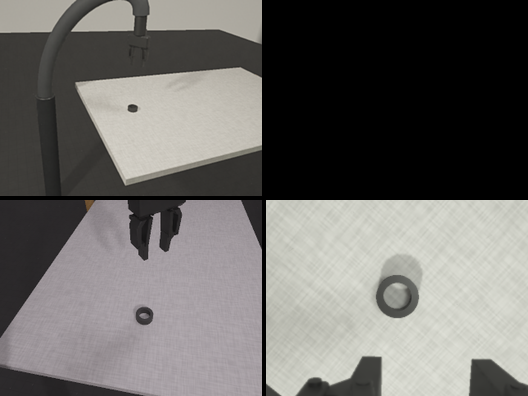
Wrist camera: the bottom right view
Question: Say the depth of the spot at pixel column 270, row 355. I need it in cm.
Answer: The z-distance from the camera to the spot at pixel column 270, row 355 is 35.5 cm.

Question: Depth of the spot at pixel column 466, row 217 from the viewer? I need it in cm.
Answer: The estimated depth of the spot at pixel column 466, row 217 from the camera is 34.2 cm.

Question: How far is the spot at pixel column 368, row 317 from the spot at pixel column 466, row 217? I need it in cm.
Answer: The spot at pixel column 368, row 317 and the spot at pixel column 466, row 217 sit about 16.2 cm from each other.

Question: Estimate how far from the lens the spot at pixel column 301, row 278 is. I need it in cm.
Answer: Seen from the camera, the spot at pixel column 301, row 278 lies at a depth of 34.5 cm.

